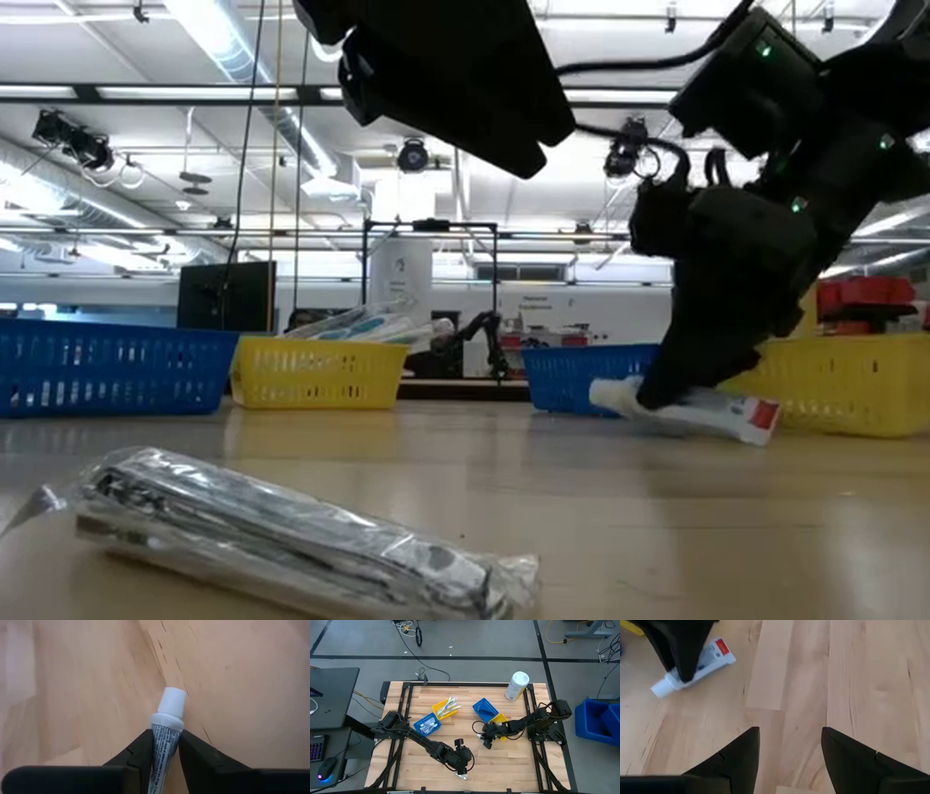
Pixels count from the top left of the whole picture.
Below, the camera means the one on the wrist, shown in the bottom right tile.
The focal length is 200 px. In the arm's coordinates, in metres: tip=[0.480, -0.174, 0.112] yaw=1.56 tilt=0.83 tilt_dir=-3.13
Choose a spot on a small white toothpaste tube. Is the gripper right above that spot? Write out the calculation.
Small white toothpaste tube: pixel (710, 658)
Going straight down, the gripper lands at: (787, 770)
Offset right in the image ~ -0.087 m
Offset up in the image ~ 0.122 m
Image right, in the arm's axes = (cos(yaw), sin(yaw)) = (cos(1.56), sin(1.56)) = (0.011, 1.000)
Image up, in the arm's axes = (-sin(yaw), cos(yaw)) = (-1.000, 0.011)
Move = offset right * image right + offset up * image up = -0.087 * (0.011, 1.000) + 0.122 * (-1.000, 0.011) = (-0.123, -0.086) m
New position = tip + move = (0.480, -0.174) + (-0.123, -0.086) = (0.357, -0.260) m
Length of the move = sqrt((-0.123)**2 + (-0.086)**2) = 0.150 m
Lined up (within 0.02 m)? 0.150 >= 0.02, so no
